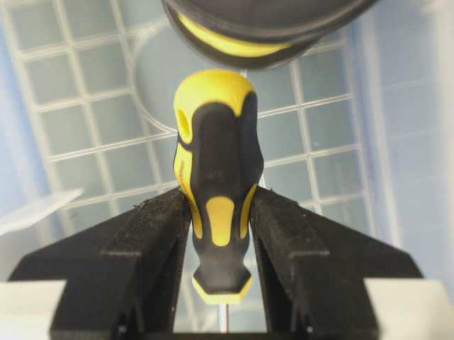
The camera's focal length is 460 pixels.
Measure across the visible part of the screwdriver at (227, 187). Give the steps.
True size: about 2.1 cm
Endpoints: (181, 187), (256, 187)
Apparent size = 256 - 181 = 75 px
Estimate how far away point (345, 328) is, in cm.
7.7
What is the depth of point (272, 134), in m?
0.229
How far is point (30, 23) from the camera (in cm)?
21.6
